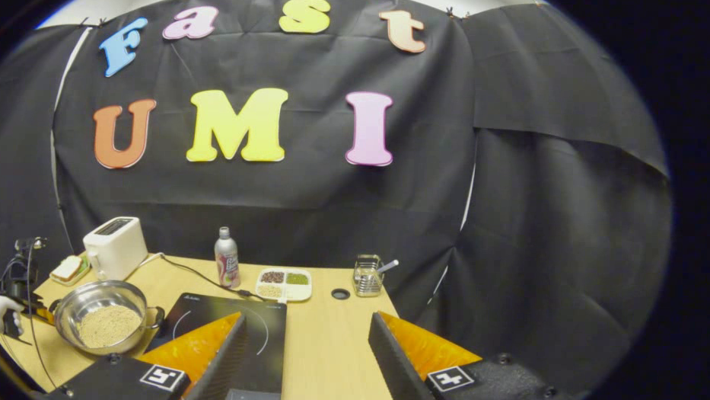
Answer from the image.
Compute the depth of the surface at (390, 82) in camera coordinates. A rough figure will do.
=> It's 30 in away.
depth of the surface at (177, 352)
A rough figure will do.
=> 3 in from the camera.
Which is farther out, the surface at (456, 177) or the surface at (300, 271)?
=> The surface at (456, 177) is farther.
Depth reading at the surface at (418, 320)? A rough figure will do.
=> The depth is 39 in.
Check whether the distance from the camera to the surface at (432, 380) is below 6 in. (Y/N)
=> Y.
